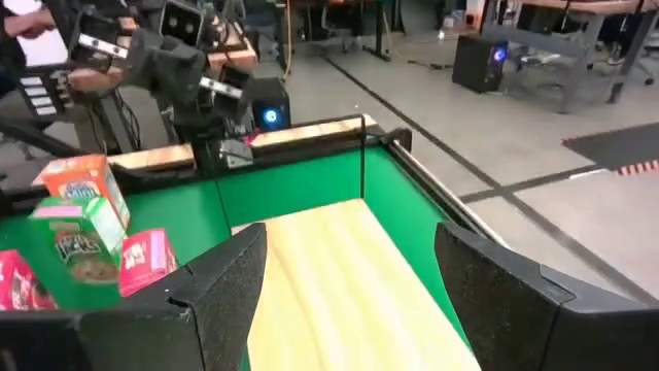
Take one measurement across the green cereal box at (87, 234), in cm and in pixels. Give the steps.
Actual span ≈ 8.6 cm
Endpoints: (59, 256), (116, 214)
Span in the image = √((116 − 59)² + (256 − 214)²) = 71 px
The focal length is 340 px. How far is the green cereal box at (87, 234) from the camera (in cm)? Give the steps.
Distance from the camera = focal length × actual span / span in the image = 340 × 8.6 / 71 = 41.2 cm
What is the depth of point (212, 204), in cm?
59.3
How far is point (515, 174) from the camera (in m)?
2.003
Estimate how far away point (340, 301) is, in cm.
36.1
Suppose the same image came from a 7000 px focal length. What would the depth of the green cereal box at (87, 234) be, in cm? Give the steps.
Distance from the camera = focal length × actual span / span in the image = 7000 × 8.6 / 71 = 847.9 cm
